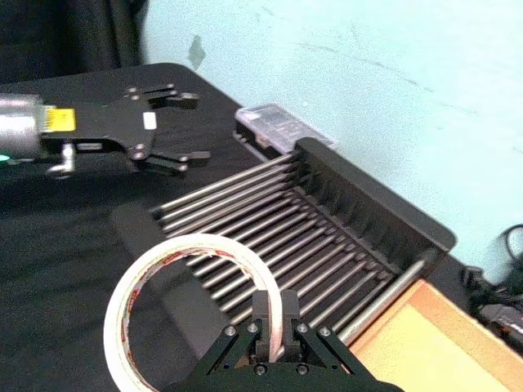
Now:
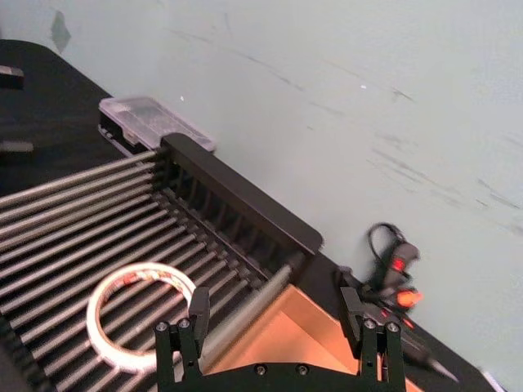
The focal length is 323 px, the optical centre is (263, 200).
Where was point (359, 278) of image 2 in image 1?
[491, 278]
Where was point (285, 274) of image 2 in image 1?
[418, 270]
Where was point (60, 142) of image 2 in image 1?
[205, 147]
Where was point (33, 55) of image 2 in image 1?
[177, 74]
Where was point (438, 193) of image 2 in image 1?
out of view
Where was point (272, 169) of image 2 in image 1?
[395, 168]
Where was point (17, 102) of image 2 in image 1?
[171, 116]
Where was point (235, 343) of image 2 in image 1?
[372, 326]
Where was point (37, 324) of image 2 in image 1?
[210, 294]
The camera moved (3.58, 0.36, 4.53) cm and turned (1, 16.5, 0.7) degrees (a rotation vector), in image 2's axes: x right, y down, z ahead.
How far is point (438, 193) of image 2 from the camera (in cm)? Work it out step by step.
In image 1: out of view, so can't triangulate
Depth ≈ 31.6 cm
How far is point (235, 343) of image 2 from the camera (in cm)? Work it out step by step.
In image 1: (372, 326)
Lens distortion: small
Corrected for the turn = (372, 326) rotated by (-1, -16.5, -0.7) degrees = (277, 325)
Shift in x = 277 − 235 = 42 px
Pixels from centre = 277 − 263 = 14 px
Depth = (focal length × move right − pixels from centre × move ahead) ÷ shift = (323 × 3.58 − 14 × 4.53) ÷ 42 = (1156.34 − 63.42) ÷ 42 = 1092.92 ÷ 42 = 26.0 cm
